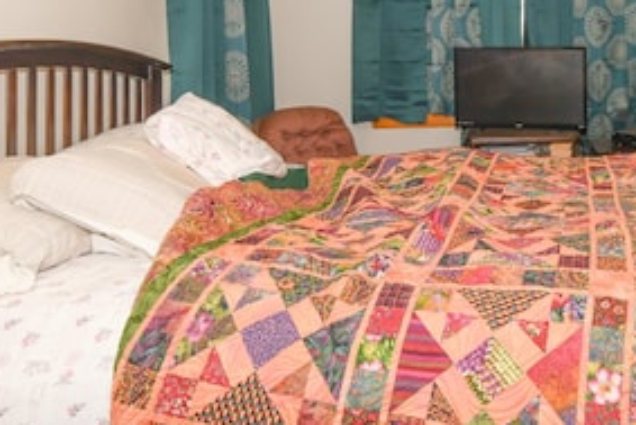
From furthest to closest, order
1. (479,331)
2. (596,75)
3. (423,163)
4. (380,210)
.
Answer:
1. (596,75)
2. (423,163)
3. (380,210)
4. (479,331)

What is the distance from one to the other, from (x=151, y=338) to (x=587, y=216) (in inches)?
44.3

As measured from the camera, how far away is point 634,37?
17.8 feet

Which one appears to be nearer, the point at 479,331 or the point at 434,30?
the point at 479,331

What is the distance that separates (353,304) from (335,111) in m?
4.04

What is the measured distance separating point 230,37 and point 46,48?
6.17 feet

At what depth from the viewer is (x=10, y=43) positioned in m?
2.66

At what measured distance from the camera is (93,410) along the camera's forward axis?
5.60 ft

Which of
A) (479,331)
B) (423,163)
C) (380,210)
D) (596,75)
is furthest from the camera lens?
(596,75)

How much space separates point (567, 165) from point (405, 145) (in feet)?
8.70

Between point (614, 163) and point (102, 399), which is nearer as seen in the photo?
point (102, 399)

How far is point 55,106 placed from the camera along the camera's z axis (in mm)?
3036

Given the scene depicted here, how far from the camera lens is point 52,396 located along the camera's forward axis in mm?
1720

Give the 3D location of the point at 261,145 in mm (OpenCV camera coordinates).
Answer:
(-189, -231, 3302)

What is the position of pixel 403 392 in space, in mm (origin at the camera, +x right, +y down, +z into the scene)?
(141, 295, 1594)

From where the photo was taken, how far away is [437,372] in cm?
160

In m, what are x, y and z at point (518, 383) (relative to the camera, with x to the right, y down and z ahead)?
(0.33, 0.28, 1.57)

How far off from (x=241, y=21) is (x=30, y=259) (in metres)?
2.92

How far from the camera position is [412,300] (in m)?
1.69

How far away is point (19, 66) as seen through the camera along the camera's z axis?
8.96 ft

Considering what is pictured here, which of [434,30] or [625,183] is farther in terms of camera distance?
[434,30]

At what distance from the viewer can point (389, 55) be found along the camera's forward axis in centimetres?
563

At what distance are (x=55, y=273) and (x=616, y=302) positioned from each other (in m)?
1.14
